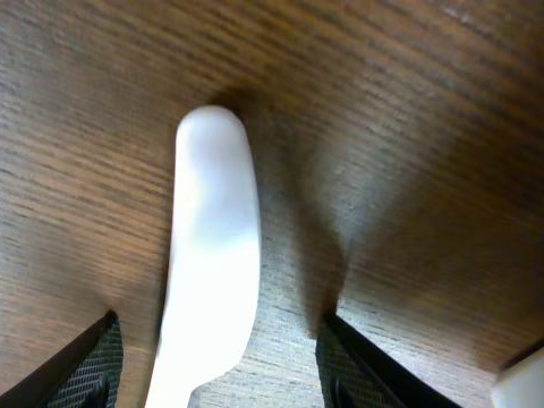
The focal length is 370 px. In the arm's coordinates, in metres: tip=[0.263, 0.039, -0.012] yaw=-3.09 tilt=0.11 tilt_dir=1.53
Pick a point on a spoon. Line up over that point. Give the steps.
Spoon: pixel (212, 290)
Going straight down, the gripper lands at: (219, 334)
Error right in the image ≈ -0.001 m
Error up in the image ≈ 0.021 m
Image right, in the arm's axes = (cos(yaw), sin(yaw)) = (cos(-3.09), sin(-3.09)) = (-0.999, -0.052)
Image up, in the arm's axes = (-sin(yaw), cos(yaw)) = (0.052, -0.999)
Move = error right × image right + error up × image up = -0.001 × (-0.999, -0.052) + 0.021 × (0.052, -0.999) = (0.002, -0.021) m
Target = tip + move = (0.263, 0.039) + (0.002, -0.021) = (0.265, 0.018) m
Distance to move = √(0.002² + (-0.021)²) = 0.021 m
Lined up to begin with (within 0.02 m)? 0.021 ≥ 0.02, so no
